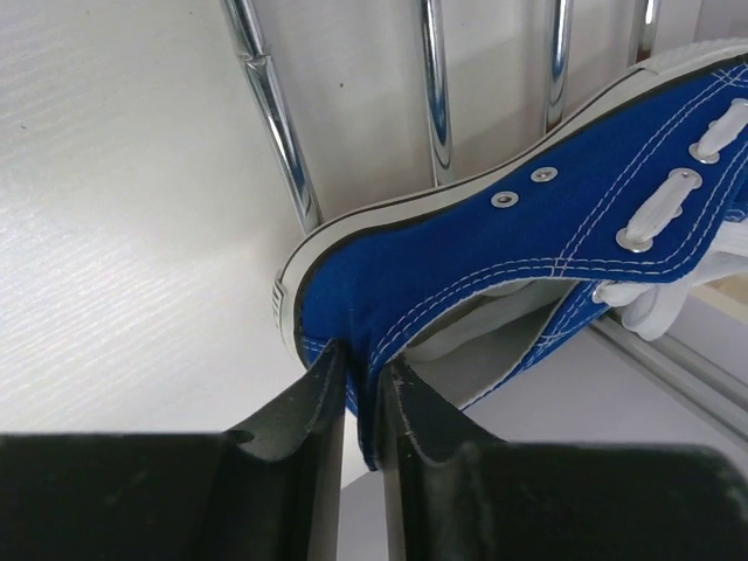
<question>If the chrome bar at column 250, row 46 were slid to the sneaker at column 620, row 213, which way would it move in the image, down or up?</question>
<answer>down</answer>
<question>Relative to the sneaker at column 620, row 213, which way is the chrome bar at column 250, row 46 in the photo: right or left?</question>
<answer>left</answer>
